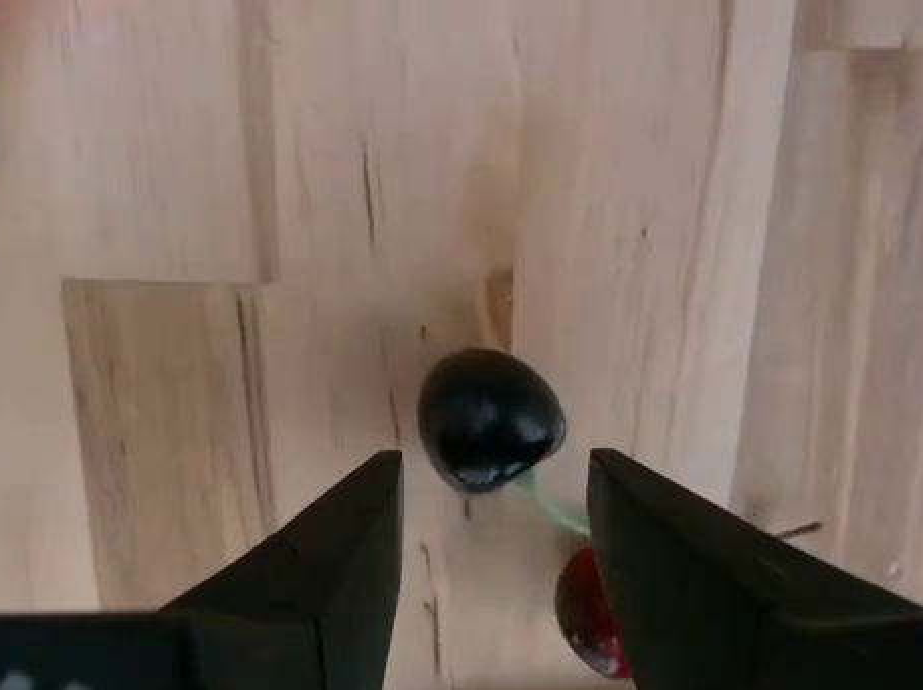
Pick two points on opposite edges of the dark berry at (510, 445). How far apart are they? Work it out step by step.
Physical size ≈ 2.2 cm
Opposite edges: (495, 490), (536, 372)
Size in the image = √((536 − 495)² + (490 − 372)²) = 125 px
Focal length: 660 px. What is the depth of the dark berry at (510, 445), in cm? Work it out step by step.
Distance from the camera = focal length × physical size / size in the image = 660 × 2.2 / 125 = 11.6 cm
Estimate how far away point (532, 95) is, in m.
0.114
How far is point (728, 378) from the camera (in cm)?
12.3
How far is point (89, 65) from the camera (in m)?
0.118
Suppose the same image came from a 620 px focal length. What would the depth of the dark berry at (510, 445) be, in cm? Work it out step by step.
Distance from the camera = focal length × physical size / size in the image = 620 × 2.2 / 125 = 10.9 cm
